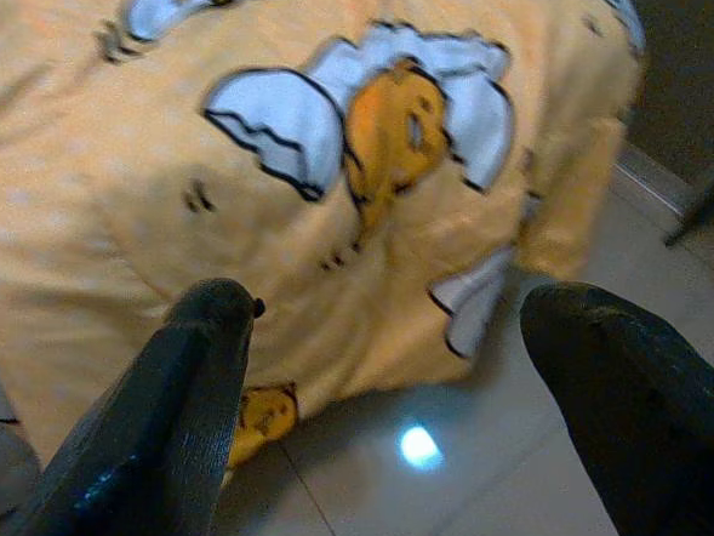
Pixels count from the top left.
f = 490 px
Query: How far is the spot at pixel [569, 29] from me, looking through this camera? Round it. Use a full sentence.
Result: The spot at pixel [569, 29] appears at a camera distance of 49 centimetres.
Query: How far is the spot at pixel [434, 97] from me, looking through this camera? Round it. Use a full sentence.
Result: The spot at pixel [434, 97] appears at a camera distance of 43 centimetres.
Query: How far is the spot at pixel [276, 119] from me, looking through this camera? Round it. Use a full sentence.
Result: The spot at pixel [276, 119] appears at a camera distance of 37 centimetres.
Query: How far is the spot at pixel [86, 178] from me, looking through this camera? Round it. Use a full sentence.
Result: The spot at pixel [86, 178] appears at a camera distance of 30 centimetres.
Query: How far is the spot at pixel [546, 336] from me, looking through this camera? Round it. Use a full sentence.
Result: The spot at pixel [546, 336] appears at a camera distance of 10 centimetres.
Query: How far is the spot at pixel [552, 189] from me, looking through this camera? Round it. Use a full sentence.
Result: The spot at pixel [552, 189] appears at a camera distance of 61 centimetres.
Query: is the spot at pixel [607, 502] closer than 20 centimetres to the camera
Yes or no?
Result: Yes.
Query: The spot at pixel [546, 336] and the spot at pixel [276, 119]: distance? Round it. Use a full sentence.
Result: Going straight from the spot at pixel [546, 336] to the spot at pixel [276, 119] covers 31 centimetres.
